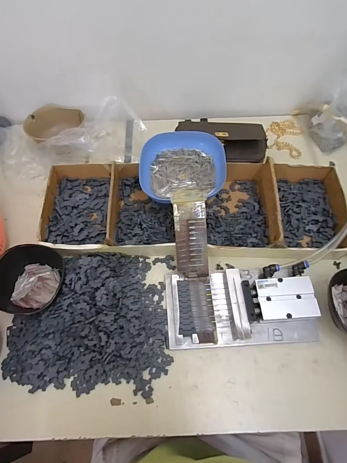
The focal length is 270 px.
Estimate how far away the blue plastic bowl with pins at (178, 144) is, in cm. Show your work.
Endpoints: (138, 167), (226, 167)
Physical size ≈ 15.2 cm
Apparent size = 226 − 138 = 88 px
Distance = focal length × physical size / apparent size = 270 × 15.2 / 88 = 46.6 cm
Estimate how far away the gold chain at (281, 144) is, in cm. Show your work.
Endpoints: (291, 118), (291, 159)
Physical size ≈ 8.6 cm
Apparent size = 159 − 118 = 41 px
Distance = focal length × physical size / apparent size = 270 × 8.6 / 41 = 56.6 cm
